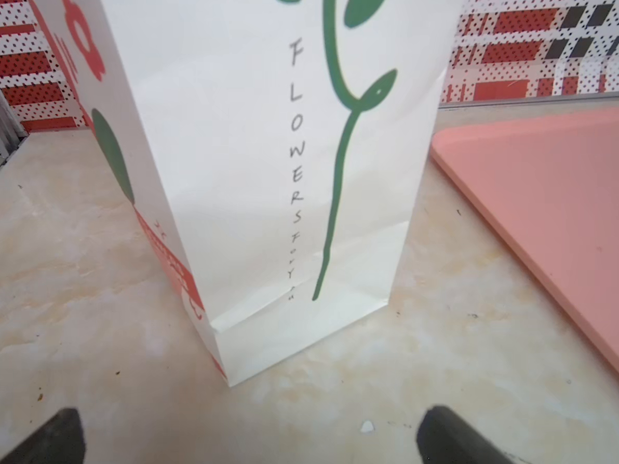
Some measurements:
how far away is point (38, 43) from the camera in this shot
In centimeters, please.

34.5 centimeters

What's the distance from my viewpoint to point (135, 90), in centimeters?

7.7 centimeters

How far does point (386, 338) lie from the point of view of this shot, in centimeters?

22.2 centimeters

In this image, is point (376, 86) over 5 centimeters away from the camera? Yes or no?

Yes

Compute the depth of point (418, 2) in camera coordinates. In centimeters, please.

10.6 centimeters

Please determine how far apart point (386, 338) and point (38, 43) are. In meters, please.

0.449 meters

